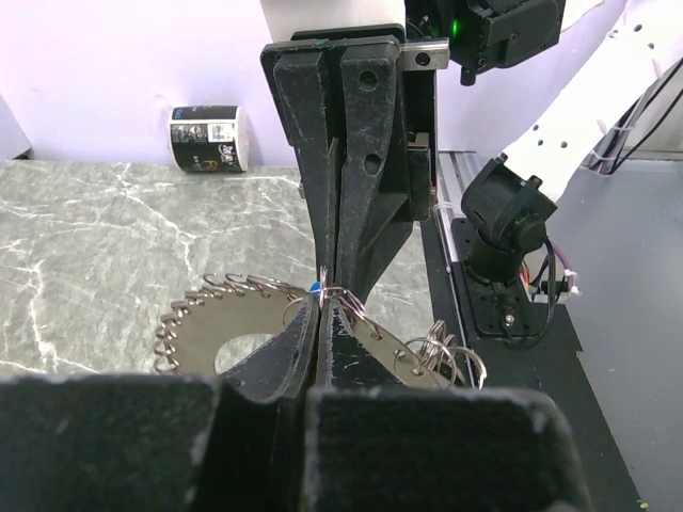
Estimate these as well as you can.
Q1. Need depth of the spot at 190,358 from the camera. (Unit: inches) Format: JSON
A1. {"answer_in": 7.3}

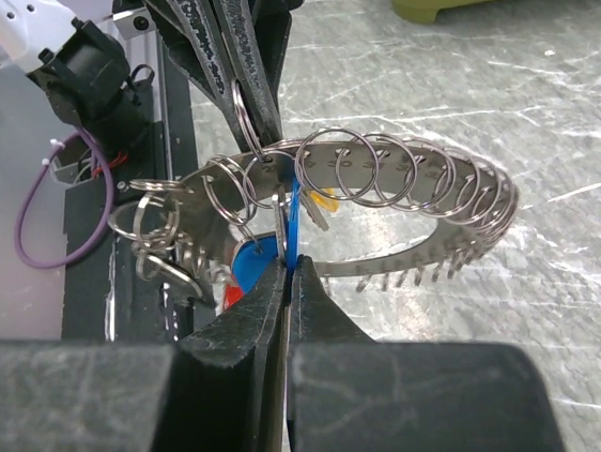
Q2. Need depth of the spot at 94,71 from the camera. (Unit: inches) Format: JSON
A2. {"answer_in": 16.5}

